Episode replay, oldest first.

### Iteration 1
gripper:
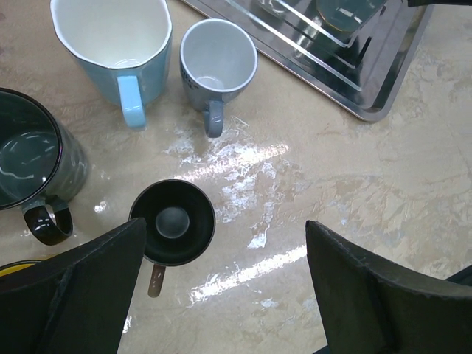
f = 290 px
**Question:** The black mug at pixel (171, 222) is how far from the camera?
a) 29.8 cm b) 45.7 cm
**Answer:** a) 29.8 cm

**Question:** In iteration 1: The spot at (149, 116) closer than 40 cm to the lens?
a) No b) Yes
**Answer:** b) Yes

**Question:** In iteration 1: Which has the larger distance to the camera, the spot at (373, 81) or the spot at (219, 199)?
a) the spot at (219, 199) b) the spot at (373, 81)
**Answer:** b) the spot at (373, 81)


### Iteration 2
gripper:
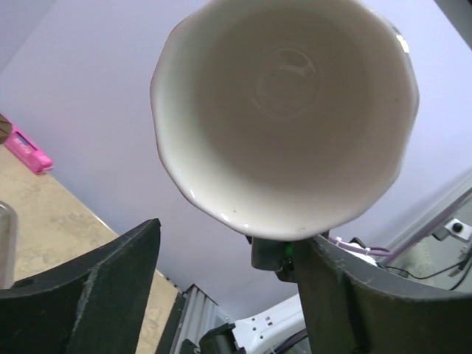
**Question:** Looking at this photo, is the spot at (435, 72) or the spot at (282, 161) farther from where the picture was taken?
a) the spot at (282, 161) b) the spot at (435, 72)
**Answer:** b) the spot at (435, 72)


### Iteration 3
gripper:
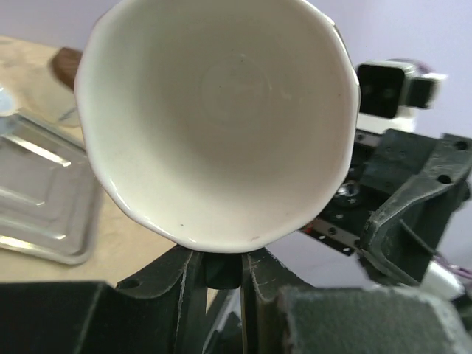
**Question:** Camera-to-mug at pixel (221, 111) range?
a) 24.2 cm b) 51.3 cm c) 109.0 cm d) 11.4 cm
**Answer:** d) 11.4 cm

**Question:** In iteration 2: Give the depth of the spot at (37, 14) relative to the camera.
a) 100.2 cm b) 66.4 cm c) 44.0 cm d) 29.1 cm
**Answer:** b) 66.4 cm

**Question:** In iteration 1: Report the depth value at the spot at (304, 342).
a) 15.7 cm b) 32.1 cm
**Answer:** b) 32.1 cm

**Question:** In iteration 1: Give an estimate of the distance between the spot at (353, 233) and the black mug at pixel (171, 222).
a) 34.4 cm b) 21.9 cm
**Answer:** b) 21.9 cm

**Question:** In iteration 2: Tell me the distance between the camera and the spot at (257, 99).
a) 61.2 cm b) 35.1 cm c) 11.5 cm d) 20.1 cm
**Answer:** c) 11.5 cm

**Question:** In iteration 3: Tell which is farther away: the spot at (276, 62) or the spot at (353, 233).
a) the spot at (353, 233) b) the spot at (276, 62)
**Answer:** a) the spot at (353, 233)

